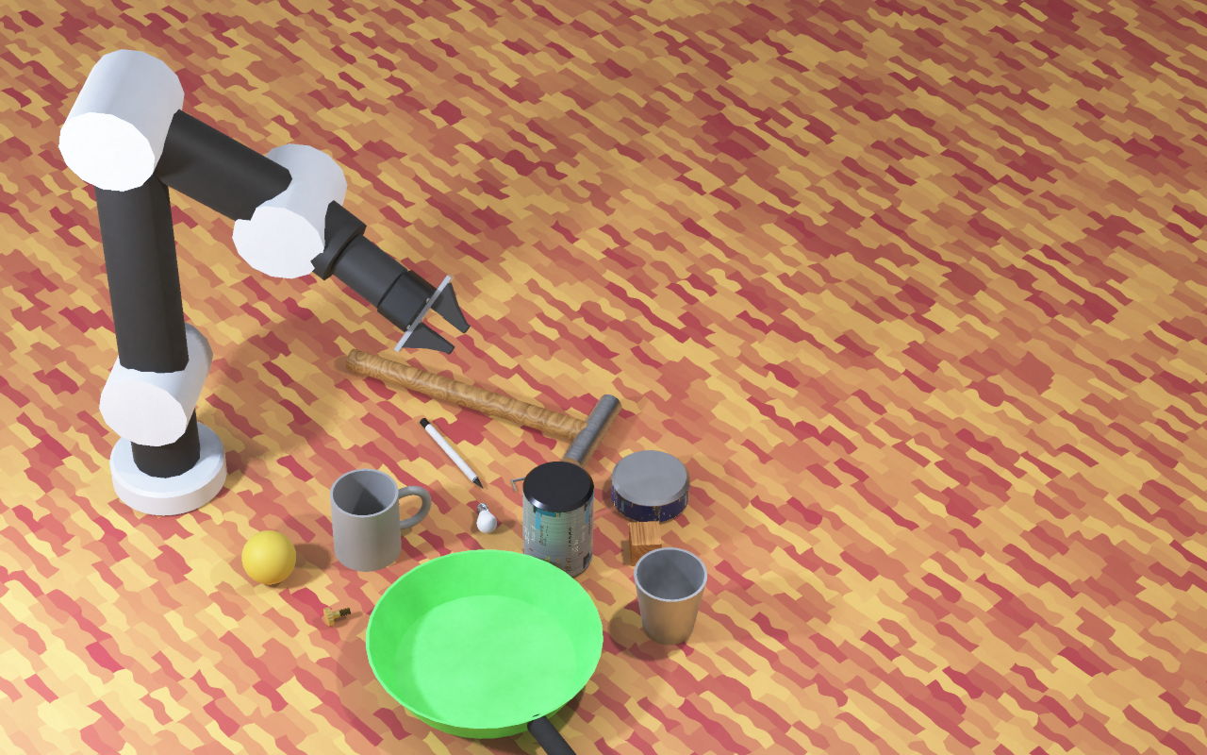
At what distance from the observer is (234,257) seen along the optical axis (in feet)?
10.390

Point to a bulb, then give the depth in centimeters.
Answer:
(486,519), 282.6 centimeters

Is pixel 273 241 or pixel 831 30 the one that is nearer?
pixel 273 241

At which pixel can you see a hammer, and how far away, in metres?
[498, 404], 2.954 metres

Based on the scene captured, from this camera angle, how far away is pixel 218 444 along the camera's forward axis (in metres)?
2.884

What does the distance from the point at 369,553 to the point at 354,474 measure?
85mm

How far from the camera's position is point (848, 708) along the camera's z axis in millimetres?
2670

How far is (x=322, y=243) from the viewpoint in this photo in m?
2.655

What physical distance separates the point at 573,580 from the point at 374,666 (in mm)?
230

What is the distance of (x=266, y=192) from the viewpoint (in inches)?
103.74

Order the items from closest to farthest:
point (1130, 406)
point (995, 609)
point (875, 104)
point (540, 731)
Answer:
point (540, 731), point (995, 609), point (1130, 406), point (875, 104)

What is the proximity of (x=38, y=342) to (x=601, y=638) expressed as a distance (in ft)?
2.662

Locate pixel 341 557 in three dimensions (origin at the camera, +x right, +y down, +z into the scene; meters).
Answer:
(-0.277, 0.190, 2.797)

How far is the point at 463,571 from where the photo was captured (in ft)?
9.058

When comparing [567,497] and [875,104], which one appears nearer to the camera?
[567,497]

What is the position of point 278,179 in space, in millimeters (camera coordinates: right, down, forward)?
(-325, -198, 2647)

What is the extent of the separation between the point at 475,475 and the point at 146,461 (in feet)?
1.166

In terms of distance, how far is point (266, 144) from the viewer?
130.94 inches

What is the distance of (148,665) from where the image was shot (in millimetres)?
2698
